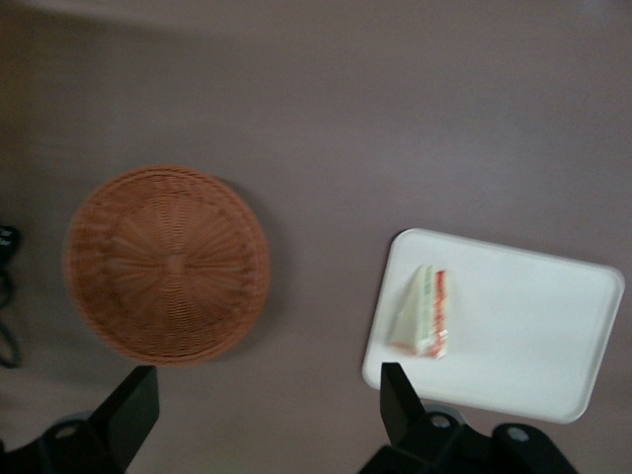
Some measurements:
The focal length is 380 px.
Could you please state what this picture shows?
The picture shows a round woven basket and a white tray bearing a sandwich-like wedge on a greyish-brown surface, with black gripper parts visible along the bottom edge.
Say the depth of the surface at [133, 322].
59.2 centimetres
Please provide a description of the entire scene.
A round, reddish-brown woven basket rests on the left side of a plain greyish-brown surface, and a white rectangular tray holding a wedge-shaped item resembling a sandwich lies on the right. Two black gripper fingers extend into view from the bottom edge. A dark object with a cable-like loop is partly visible at the left edge.
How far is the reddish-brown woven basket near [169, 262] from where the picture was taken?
59.2 centimetres
